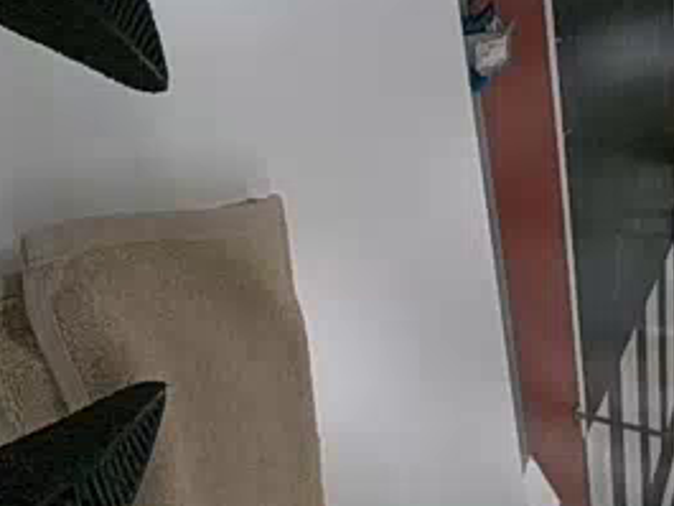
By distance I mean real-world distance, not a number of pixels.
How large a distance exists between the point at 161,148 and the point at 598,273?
3.993 metres

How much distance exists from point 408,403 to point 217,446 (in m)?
0.222

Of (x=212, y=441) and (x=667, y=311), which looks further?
(x=667, y=311)

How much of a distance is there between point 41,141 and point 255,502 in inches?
9.55

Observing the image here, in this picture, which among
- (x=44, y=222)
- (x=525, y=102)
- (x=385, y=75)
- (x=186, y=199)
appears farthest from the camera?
(x=525, y=102)

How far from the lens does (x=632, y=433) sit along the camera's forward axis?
15.731 feet

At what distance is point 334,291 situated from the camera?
0.418 meters

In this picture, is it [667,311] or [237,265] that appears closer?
[237,265]

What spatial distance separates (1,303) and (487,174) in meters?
2.309

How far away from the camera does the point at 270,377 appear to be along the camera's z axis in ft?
1.156

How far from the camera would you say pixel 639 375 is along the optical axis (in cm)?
490.2

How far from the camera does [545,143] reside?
113.43 inches

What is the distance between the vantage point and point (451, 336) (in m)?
0.548

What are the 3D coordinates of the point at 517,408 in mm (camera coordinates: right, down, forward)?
(940, 806, 2802)

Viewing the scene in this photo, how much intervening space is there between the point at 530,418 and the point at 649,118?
326.3cm

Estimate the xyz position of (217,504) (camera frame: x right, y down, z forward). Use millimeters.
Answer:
(-69, 147, 333)

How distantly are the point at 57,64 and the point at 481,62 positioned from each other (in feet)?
6.495

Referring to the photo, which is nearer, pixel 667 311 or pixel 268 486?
pixel 268 486

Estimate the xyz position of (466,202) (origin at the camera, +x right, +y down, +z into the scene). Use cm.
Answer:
(13.2, -5.1, 54.6)

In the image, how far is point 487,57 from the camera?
2.004 meters

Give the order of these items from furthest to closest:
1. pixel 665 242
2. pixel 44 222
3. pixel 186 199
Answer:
pixel 665 242
pixel 186 199
pixel 44 222

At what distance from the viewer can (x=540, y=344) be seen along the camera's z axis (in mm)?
2982

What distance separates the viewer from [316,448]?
0.388m
